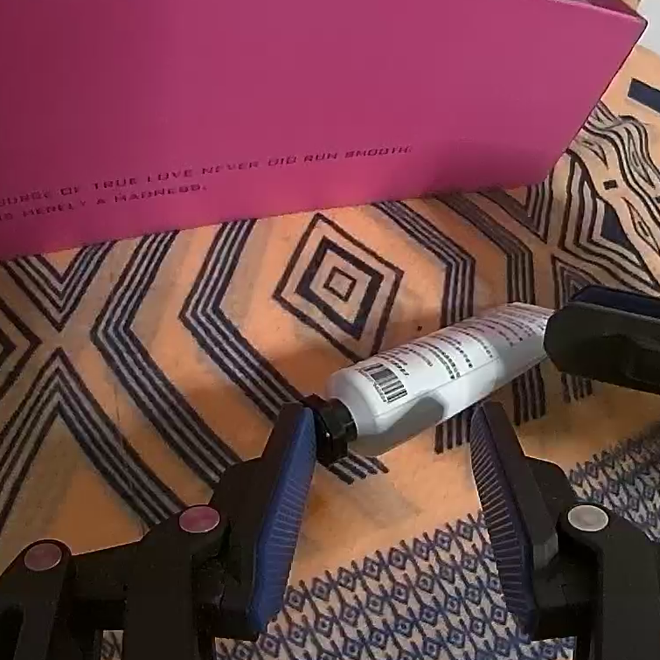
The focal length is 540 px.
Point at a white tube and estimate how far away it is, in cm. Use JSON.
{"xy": [410, 388], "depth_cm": 13.1}
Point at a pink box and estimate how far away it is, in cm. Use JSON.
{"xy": [332, 25], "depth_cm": 14.5}
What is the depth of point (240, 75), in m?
0.148
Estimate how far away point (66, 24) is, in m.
0.108
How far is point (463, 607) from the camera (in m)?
0.135
